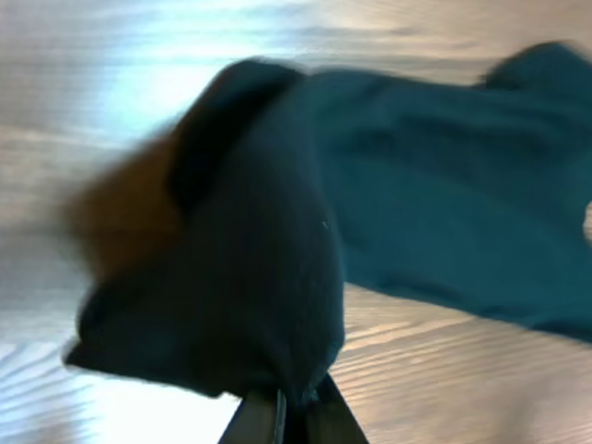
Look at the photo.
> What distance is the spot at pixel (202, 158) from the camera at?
It's about 0.384 metres away.
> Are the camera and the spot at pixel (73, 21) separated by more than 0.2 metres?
Yes.
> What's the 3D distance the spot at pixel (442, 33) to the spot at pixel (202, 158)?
~0.256 metres
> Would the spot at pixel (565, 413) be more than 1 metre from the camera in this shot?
No.
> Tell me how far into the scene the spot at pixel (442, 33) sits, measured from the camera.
Approximately 0.451 metres.
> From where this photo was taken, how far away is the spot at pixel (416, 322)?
It's 0.506 metres away.
